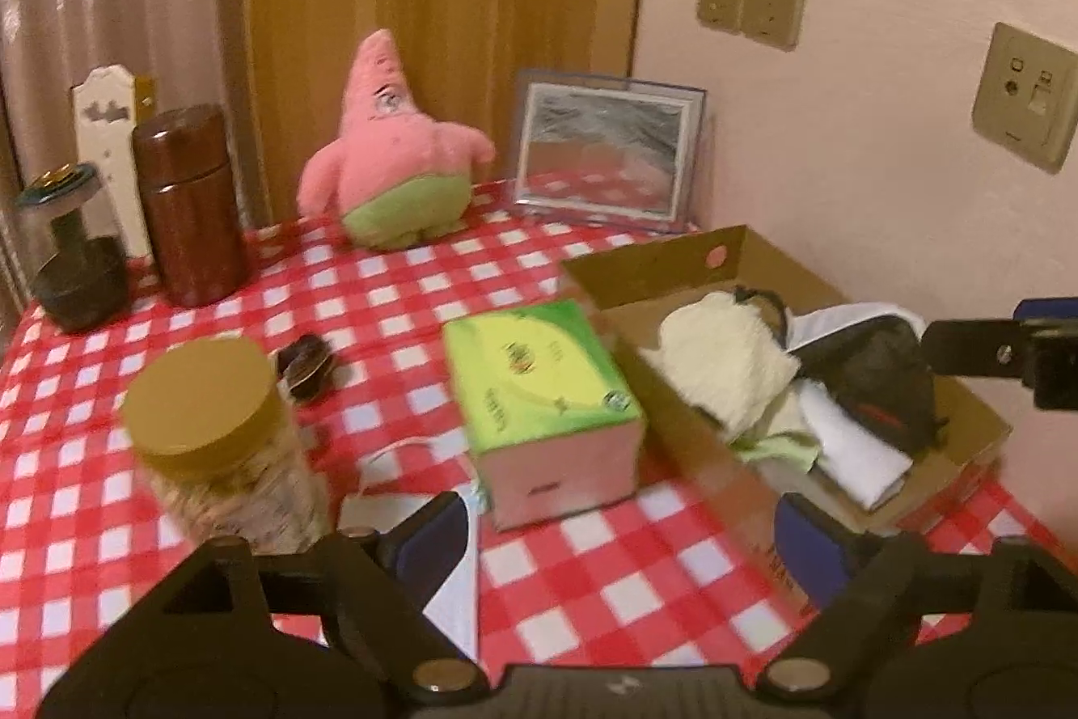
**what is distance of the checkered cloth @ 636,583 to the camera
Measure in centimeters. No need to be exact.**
~35 centimeters

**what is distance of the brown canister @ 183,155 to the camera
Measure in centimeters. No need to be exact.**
~45 centimeters

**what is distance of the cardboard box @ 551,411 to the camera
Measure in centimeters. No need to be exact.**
~34 centimeters

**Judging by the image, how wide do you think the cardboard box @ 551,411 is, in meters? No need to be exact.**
~0.10 meters

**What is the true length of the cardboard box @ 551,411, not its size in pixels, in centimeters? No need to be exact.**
~15 centimeters

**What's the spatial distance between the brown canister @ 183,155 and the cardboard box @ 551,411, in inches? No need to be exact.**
~18 inches

